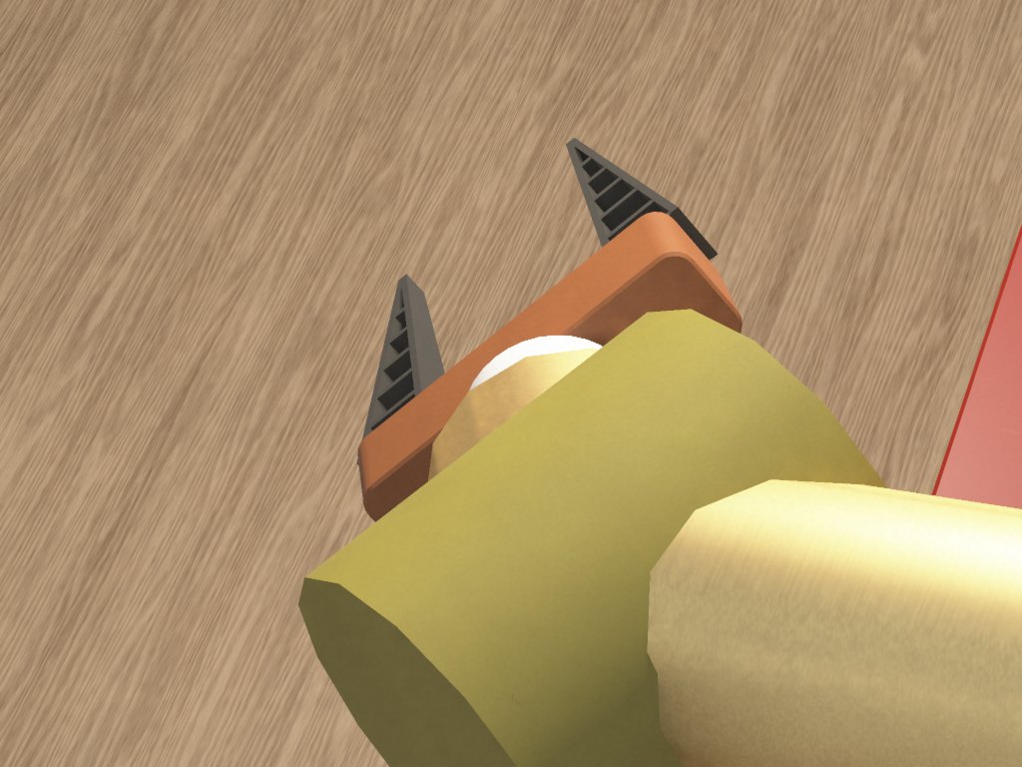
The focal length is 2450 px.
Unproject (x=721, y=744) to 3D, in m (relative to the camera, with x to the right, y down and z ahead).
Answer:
(0.047, 0.081, 0.547)

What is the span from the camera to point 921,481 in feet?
7.195

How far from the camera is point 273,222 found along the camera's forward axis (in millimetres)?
2348

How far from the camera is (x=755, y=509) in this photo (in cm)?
55.8

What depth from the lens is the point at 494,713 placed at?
540 millimetres

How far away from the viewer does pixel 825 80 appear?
2.434 metres

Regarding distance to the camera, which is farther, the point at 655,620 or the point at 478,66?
the point at 478,66

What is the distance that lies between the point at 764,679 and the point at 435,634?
0.074 metres

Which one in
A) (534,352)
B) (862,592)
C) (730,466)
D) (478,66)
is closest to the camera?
(862,592)

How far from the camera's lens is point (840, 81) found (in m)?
2.433

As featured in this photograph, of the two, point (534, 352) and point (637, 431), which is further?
point (534, 352)

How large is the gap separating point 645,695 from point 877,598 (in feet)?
0.196

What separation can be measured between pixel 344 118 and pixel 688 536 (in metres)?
1.889

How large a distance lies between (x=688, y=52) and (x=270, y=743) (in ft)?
2.744

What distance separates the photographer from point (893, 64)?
8.018ft

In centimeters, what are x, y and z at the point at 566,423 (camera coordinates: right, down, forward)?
(1.3, 1.0, 58.4)

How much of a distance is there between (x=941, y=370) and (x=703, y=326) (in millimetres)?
1695

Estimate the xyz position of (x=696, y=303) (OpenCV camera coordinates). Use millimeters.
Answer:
(53, -23, 699)

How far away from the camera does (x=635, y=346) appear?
60.2cm

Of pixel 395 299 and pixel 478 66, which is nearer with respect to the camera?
pixel 395 299

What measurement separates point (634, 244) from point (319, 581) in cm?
17.9

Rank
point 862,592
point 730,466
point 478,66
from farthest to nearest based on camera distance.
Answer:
point 478,66 > point 730,466 > point 862,592

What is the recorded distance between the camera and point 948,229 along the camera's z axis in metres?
2.338
